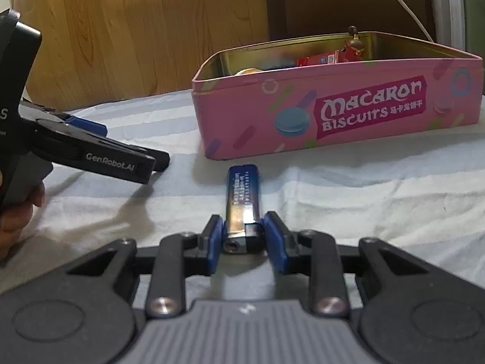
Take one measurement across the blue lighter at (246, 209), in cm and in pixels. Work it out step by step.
True size ≈ 1.8 cm
Edges: (226, 209), (259, 209)
Apparent size = 259 − 226 = 33 px
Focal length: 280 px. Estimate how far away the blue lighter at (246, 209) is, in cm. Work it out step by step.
Depth = focal length × true size / apparent size = 280 × 1.8 / 33 = 15.3 cm
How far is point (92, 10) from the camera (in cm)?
52.0
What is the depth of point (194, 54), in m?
0.58
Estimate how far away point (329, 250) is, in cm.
8.3
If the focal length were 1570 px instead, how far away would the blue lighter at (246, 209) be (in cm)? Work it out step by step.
Depth = focal length × true size / apparent size = 1570 × 1.8 / 33 = 85.6 cm
